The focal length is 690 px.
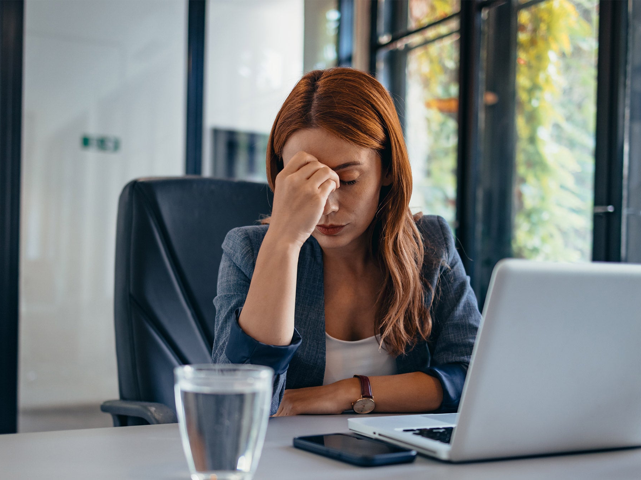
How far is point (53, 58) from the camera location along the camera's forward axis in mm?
3433

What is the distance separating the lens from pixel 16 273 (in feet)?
11.0

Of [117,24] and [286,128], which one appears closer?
[286,128]

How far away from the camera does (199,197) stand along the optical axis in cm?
147

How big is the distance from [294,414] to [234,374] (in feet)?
1.75

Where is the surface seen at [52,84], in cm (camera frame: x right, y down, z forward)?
(-133, -77, 343)

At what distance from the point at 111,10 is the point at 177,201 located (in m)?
2.57

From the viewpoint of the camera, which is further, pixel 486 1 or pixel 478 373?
pixel 486 1

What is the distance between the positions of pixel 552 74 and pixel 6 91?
2498 mm

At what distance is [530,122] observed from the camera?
9.96ft

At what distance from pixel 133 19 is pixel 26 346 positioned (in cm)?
178

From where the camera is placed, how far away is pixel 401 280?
4.25ft

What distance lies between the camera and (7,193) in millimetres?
3303

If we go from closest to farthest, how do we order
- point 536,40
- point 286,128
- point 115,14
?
point 286,128, point 536,40, point 115,14

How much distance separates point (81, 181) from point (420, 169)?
1782 millimetres

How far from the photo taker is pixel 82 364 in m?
3.50

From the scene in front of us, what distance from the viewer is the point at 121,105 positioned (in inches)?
143

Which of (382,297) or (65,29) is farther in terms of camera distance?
(65,29)

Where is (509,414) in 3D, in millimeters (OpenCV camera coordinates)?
(173, 160, 635)

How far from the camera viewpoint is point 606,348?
25.9 inches

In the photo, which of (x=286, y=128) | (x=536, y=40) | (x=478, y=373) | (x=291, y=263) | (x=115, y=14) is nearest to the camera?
(x=478, y=373)

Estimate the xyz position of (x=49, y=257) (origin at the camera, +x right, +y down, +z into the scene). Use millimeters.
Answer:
(-1348, 86, 3438)

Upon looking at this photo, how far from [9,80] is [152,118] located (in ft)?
2.38
